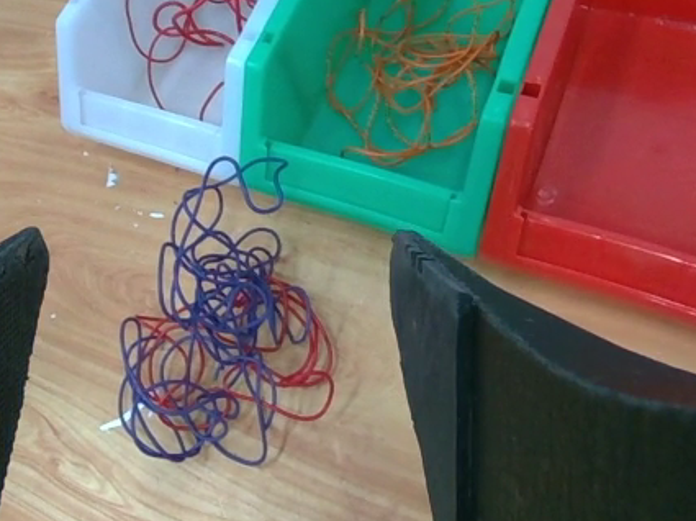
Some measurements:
Input: Tell me the sideways distance I'd have to cover to line up with the red plastic bin at x=690, y=195. In centimetres, please.
Output: 20.9 centimeters right
Input: How far would the fingers have to move in a straight line to touch the white plastic bin at x=112, y=113 in centimetres?
Output: 25.7 centimeters
Input: If the hand keeps moving straight where it points, how far until the fingertips are level with the green plastic bin at x=424, y=195 in centimetres?
Output: 10.9 centimeters
Input: For the green plastic bin at x=424, y=195, what's the left/right correction for the gripper in centimetres?
Output: 8.4 centimeters right
Input: What forward advance puts the fingertips level with the red plastic bin at x=690, y=195 in centimetres?
Output: 11.4 centimeters
